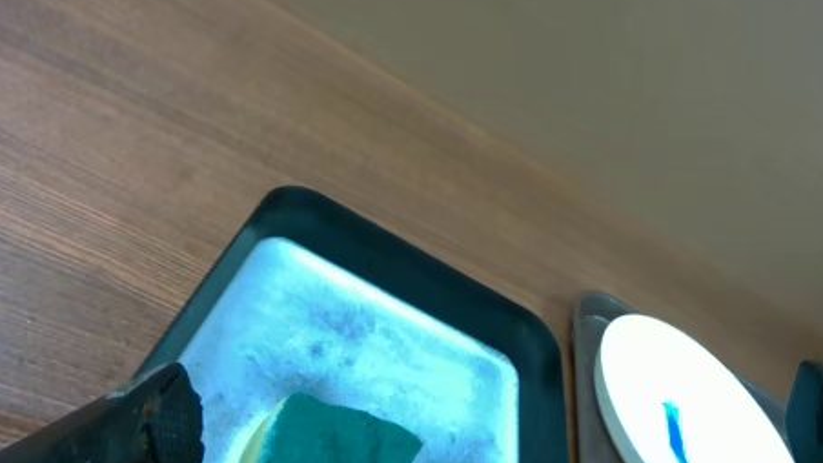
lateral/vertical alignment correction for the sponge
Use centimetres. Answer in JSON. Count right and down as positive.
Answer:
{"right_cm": -6.3, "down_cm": 11.7}
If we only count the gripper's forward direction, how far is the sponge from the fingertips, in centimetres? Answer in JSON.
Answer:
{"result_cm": 8.2}
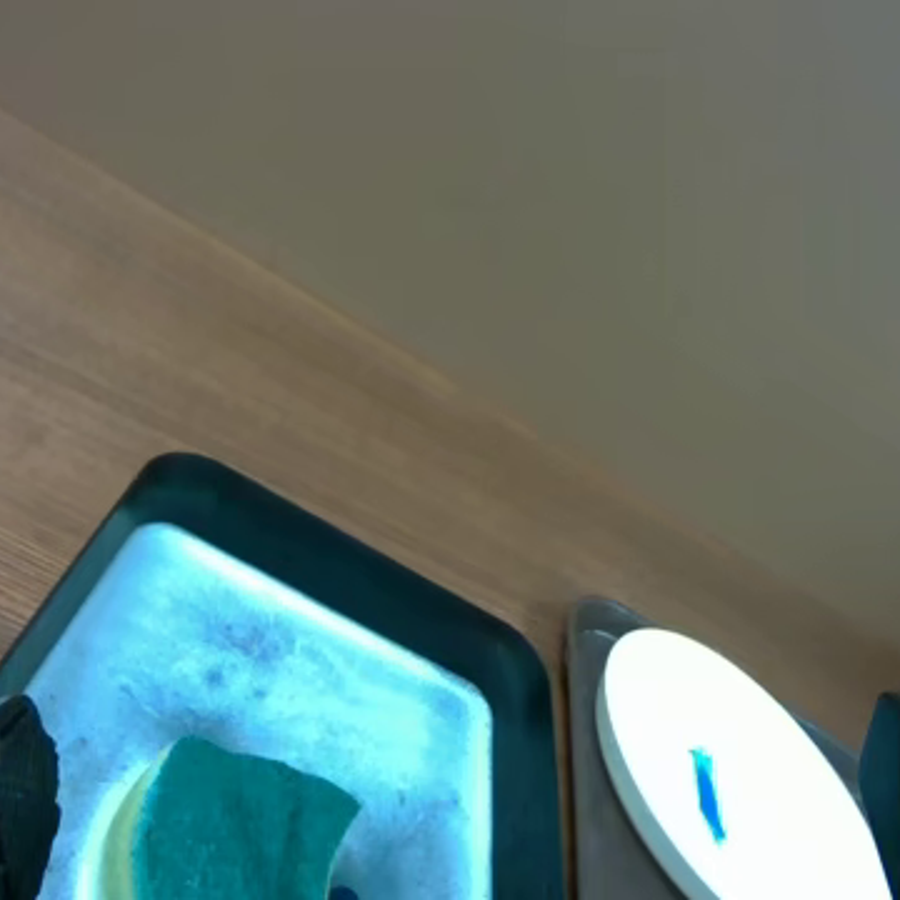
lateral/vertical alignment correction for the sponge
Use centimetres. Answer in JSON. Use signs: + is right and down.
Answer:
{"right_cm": -6.3, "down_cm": 11.7}
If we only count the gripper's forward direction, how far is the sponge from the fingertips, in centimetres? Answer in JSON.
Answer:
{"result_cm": 8.2}
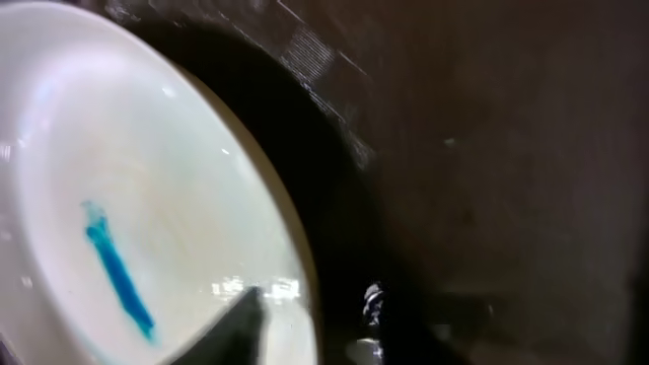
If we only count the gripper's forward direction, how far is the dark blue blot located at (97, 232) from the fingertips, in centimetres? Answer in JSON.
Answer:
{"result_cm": 4.5}
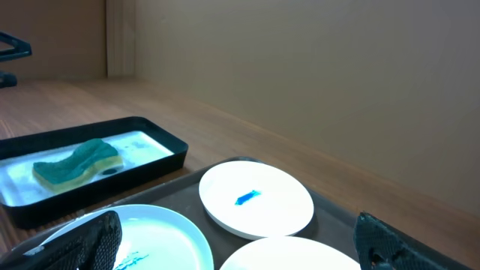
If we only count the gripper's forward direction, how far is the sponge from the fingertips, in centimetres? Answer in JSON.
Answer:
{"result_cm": 21.6}
